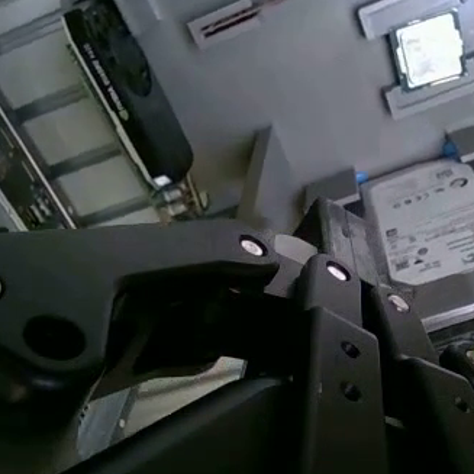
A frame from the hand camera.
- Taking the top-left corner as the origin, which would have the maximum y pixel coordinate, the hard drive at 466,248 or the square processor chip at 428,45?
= the hard drive
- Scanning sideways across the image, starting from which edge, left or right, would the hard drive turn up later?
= left
